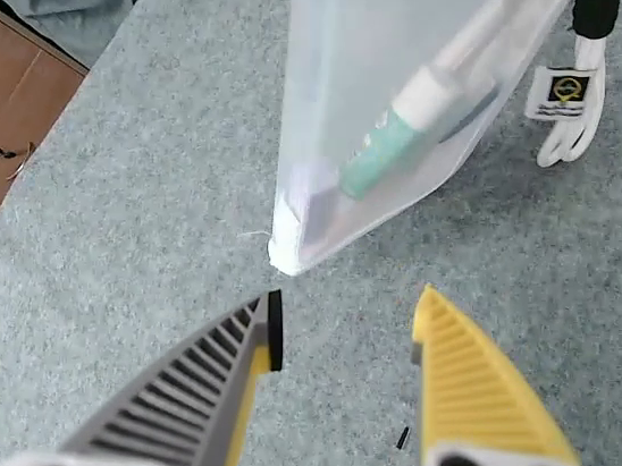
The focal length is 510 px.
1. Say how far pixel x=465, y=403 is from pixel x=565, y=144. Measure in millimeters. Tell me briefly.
They're about 250 mm apart.
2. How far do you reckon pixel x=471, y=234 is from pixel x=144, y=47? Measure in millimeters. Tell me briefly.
It comes to 342 mm.
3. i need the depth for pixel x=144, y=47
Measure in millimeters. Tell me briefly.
About 470 mm.
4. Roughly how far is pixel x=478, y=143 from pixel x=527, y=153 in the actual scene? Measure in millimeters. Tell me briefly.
About 29 mm.
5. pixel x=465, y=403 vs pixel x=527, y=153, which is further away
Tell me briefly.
The farther one is pixel x=527, y=153.
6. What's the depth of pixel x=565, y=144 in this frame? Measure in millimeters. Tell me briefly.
About 297 mm from the camera.
